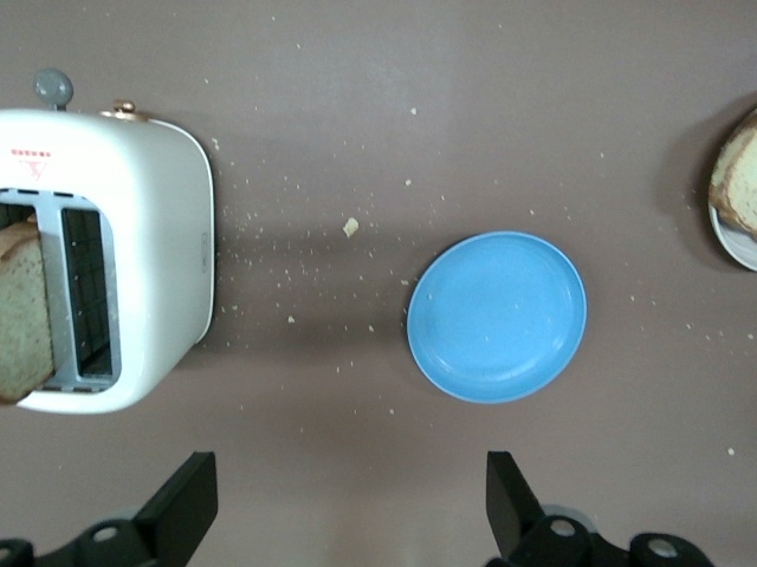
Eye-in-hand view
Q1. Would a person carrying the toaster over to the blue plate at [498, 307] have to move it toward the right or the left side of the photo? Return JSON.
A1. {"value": "right"}

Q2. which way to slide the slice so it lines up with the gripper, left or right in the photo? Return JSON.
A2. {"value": "right"}

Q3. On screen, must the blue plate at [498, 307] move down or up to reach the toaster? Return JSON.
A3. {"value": "up"}

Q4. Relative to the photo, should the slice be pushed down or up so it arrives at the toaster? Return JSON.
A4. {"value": "up"}

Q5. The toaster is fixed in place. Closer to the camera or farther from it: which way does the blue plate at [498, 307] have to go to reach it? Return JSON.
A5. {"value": "closer"}

